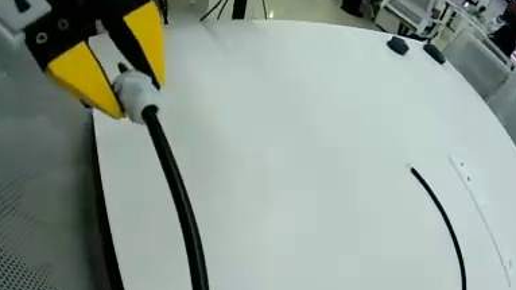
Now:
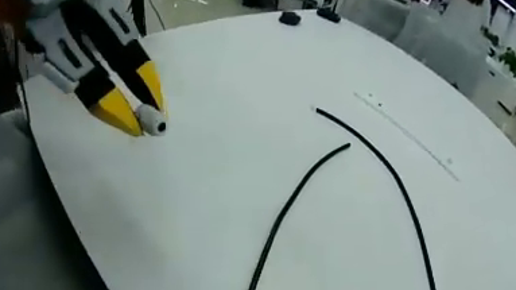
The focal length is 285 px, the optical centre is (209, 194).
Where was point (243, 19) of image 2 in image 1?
[350, 31]
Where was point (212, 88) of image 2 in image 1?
[308, 105]
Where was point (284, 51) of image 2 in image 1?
[387, 84]
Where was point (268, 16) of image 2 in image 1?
[377, 36]
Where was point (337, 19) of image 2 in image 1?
[442, 61]
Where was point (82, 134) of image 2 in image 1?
hidden
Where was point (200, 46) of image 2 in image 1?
[302, 49]
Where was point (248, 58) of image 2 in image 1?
[351, 80]
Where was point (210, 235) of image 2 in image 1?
out of view
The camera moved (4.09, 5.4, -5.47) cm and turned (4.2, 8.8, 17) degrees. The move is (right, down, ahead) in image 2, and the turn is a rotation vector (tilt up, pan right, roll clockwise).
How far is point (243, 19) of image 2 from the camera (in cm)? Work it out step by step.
Same point in image 1: (350, 31)
Lens distortion: too large to triangulate
Depth ≈ 73.2 cm
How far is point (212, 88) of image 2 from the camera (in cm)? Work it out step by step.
Same point in image 1: (308, 105)
Lens distortion: too large to triangulate
Depth ≈ 47.8 cm
